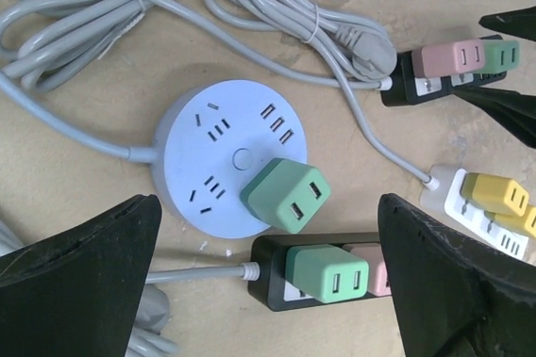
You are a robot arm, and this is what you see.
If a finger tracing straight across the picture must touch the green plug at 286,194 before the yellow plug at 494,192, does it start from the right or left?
left

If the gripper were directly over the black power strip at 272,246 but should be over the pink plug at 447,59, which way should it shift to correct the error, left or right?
right

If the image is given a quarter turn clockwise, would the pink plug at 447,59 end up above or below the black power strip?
below

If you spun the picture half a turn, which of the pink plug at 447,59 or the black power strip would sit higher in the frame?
the black power strip

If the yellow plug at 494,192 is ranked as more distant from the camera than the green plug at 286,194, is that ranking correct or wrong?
correct

